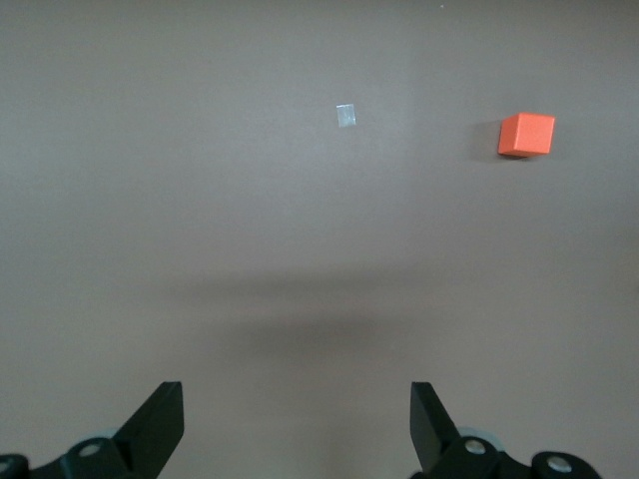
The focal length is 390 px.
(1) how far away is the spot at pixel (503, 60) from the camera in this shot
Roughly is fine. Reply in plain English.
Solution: Seen from the camera, the spot at pixel (503, 60) lies at a depth of 0.54 m.
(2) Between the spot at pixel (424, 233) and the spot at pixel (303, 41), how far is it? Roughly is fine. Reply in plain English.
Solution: The real-world distance between the spot at pixel (303, 41) and the spot at pixel (424, 233) is approximately 0.32 m.
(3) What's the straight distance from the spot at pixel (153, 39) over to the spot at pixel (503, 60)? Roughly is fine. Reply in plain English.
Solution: The straight-line distance between the spot at pixel (153, 39) and the spot at pixel (503, 60) is 0.49 m.
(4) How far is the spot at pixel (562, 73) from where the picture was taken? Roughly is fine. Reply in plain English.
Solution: The camera sees the spot at pixel (562, 73) at a depth of 0.54 m.
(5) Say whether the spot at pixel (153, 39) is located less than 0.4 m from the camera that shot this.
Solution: No.
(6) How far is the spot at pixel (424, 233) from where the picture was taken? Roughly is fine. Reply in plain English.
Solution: Relative to the camera, the spot at pixel (424, 233) sits at a depth of 0.57 m.
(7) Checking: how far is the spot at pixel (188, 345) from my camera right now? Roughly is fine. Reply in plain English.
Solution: From the viewpoint of this photo, the spot at pixel (188, 345) is 0.59 m away.
